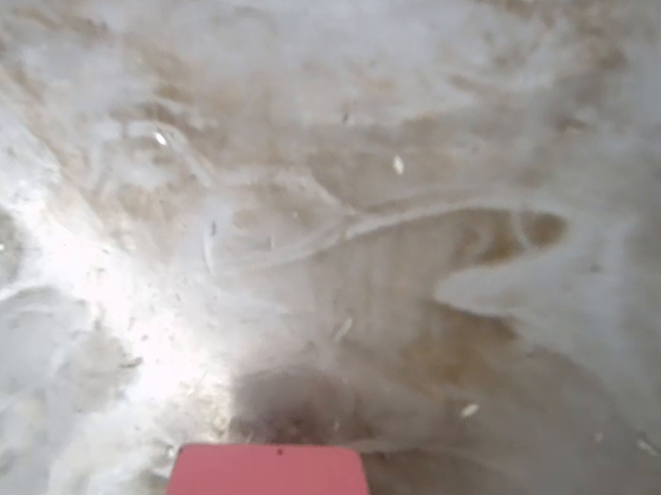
Please report the distance between the lens and the spot at column 206, row 1.
A: 6.4 inches
B: 3.5 inches
B: 3.5 inches

Distance of the spot at column 651, row 352 from camera < 1 inch?
A: No
B: Yes
A: No

Is the spot at column 399, row 131 less than 2 inches out from the lens?
A: Yes
B: No
B: No

Find the depth of the spot at column 611, row 242.
A: 6.9 inches
B: 3.5 inches
B: 3.5 inches

